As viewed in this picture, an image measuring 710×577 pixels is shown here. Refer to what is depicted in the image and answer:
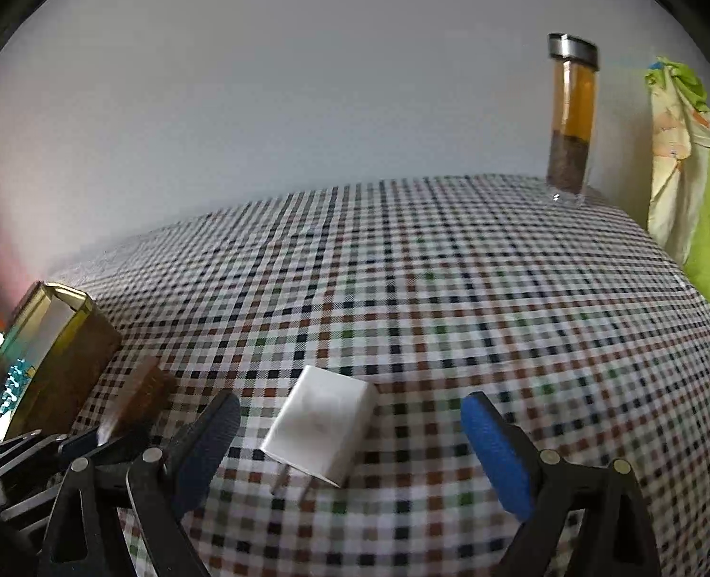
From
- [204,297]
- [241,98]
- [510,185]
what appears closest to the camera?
[204,297]

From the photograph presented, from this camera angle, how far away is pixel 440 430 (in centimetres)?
12.4

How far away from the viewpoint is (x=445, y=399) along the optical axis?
0.135m

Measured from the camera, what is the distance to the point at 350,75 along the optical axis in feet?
0.885

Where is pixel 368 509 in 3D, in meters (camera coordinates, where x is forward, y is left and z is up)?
(0.099, -0.006, -0.093)

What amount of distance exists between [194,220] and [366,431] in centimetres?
35.7

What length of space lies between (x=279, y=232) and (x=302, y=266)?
0.069 m

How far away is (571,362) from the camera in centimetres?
13.8

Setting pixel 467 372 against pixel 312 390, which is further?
pixel 467 372

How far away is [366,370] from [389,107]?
295 millimetres

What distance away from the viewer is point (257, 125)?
302mm

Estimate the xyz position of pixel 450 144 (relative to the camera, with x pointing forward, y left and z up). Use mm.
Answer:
(326, -119, 183)

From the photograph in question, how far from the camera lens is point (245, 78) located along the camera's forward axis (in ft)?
0.852

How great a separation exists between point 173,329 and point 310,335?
11.5 cm

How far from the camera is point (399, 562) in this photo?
3.09 inches

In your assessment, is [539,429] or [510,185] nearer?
[539,429]

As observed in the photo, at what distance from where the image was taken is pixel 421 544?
0.084 metres

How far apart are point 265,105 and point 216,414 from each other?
332mm

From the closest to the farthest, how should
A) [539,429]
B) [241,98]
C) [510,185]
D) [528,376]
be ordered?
[539,429] → [528,376] → [241,98] → [510,185]

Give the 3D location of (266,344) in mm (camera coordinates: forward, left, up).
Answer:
(176, 55, -34)

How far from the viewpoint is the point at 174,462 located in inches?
2.37

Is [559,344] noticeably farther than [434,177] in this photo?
No

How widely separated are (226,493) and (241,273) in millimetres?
175
